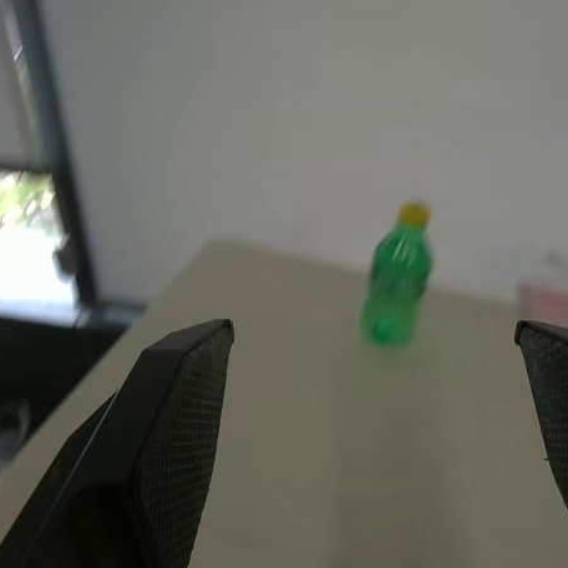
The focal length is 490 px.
Query: would the green bottle near (x=399, y=277) be more than 0.03 meters across
Return JSON.
Result: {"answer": true}
Query: What depth would a depth sensor at the camera report for the green bottle near (x=399, y=277)? Report lengths in metres. Return JSON.
Result: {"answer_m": 0.515}
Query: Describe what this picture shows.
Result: A green bottle with a yellow cap stands on a beige table against a pale wall, with dark gripper fingers in the foreground and a bright window area at the left.
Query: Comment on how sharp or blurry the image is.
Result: The background is blurry, while the gripper fingers in the foreground look sharper.
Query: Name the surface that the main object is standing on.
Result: A plain beige tabletop
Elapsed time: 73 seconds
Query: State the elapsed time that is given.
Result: The elapsed time is 73 seconds.
